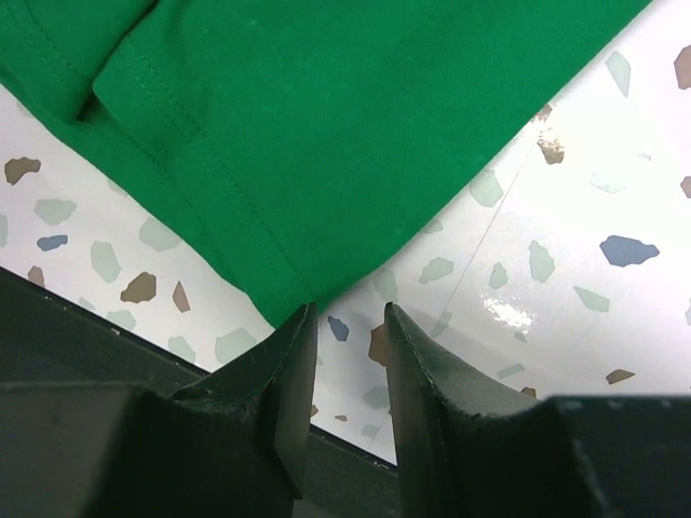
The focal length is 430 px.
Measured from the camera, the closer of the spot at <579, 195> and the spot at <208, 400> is the spot at <208, 400>.
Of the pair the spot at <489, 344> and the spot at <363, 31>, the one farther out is the spot at <489, 344>.
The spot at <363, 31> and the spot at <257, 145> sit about 0.054m from each other.
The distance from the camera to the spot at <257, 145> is 0.156m.
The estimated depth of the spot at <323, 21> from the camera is 0.147m.
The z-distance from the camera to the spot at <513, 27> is 0.140m.
